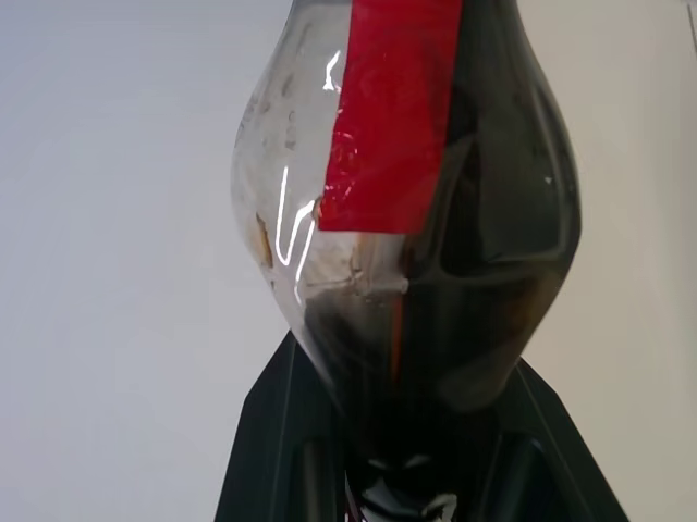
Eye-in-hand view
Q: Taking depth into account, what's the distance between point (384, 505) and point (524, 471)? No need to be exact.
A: approx 2 centimetres
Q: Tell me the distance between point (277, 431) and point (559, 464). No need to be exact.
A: Somewhere around 4 centimetres.
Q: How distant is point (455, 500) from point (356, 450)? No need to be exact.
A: Best guess: 2 centimetres.
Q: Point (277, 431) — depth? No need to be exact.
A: Its depth is about 6 centimetres.
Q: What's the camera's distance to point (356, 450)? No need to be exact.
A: Roughly 7 centimetres from the viewpoint.
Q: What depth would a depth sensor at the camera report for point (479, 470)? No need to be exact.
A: Point (479, 470) sits about 7 centimetres away.
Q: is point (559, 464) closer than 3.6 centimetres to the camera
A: no
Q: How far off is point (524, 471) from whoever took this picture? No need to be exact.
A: Depth: 6 centimetres.
